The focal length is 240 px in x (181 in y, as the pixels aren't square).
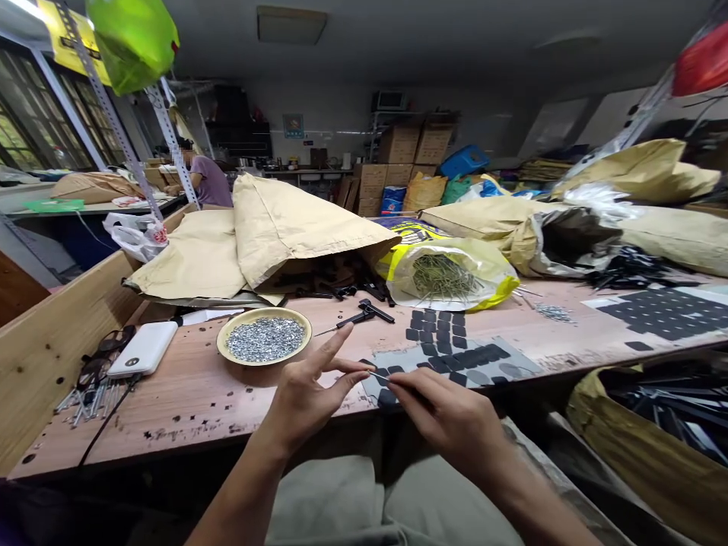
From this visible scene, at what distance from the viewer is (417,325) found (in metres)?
0.58

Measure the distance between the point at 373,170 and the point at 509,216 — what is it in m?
2.05

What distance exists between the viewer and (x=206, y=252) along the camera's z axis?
646mm

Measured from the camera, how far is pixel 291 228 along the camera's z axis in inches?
30.98

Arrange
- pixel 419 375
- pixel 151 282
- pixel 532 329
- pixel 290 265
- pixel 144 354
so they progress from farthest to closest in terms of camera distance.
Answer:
pixel 290 265, pixel 532 329, pixel 151 282, pixel 144 354, pixel 419 375

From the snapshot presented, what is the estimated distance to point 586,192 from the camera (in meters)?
1.12

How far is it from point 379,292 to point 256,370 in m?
0.40

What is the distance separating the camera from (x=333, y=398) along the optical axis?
0.799 ft

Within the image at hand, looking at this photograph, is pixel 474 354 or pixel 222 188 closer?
pixel 474 354

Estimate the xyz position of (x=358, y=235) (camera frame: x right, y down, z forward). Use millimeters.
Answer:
(-21, -135, 655)

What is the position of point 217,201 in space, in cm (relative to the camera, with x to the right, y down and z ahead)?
(-118.3, -76.9, 173.1)

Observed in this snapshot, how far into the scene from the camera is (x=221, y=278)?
0.59 meters

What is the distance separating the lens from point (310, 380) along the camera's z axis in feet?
0.76

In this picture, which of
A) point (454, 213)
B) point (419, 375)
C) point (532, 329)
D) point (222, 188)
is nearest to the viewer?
point (419, 375)

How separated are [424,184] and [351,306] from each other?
2.44 meters

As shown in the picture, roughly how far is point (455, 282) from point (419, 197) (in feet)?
7.07

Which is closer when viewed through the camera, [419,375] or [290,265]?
[419,375]

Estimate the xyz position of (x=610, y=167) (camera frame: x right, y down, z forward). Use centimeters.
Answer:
(110.8, -65.0, 132.9)

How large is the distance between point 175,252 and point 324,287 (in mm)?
429

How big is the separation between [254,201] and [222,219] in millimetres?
155

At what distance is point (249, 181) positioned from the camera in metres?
0.83

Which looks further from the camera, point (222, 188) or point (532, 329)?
point (222, 188)

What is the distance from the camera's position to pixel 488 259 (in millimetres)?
705
